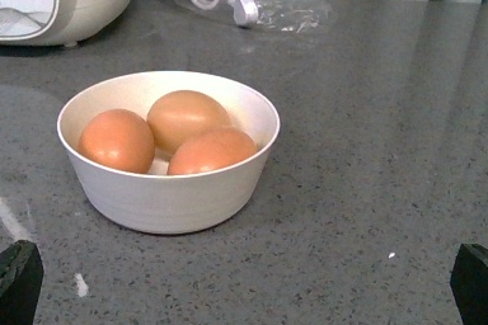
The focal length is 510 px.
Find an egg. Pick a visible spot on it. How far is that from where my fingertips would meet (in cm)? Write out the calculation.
Where the fingertips would meet: at (236, 256), depth ≈ 10.0 cm
Egg: at (117, 137), depth ≈ 26.8 cm
Forward = object depth - fingertip depth = 26.8 - 10.0 = 16.8 cm
Right of the fingertips ≈ -5.0 cm
Down from the fingertips ≈ -2.6 cm
Distance = √(forward² + right² + down²) = √(16.8² + (-5.0)² + (-2.6)²) = 17.7 cm
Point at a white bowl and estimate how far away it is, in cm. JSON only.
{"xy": [158, 203], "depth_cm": 23.9}
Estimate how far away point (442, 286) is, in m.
0.235
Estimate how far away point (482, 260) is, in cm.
9.2
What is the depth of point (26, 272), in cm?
9.4
